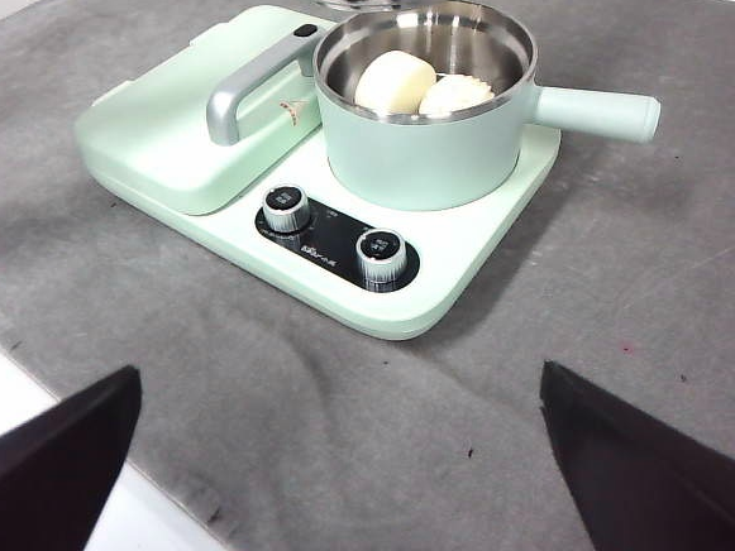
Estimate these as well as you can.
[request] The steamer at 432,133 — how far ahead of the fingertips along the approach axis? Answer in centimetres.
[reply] Looks like 26.3 centimetres.
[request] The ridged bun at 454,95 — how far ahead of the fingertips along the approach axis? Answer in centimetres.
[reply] Looks like 30.4 centimetres.
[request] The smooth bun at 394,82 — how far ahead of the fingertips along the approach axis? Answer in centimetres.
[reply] Looks like 32.5 centimetres.
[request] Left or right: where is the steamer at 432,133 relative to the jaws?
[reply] For the steamer at 432,133, it's right.
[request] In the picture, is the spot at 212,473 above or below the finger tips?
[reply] In the picture, the spot at 212,473 is below the finger tips.
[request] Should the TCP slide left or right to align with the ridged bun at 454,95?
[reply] Easy: right.
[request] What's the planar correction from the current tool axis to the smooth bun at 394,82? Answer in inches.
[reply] It's 1.5 inches right and 1.3 inches up.
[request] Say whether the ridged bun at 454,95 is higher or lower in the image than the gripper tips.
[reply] In the image, the ridged bun at 454,95 appears higher than the gripper tips.
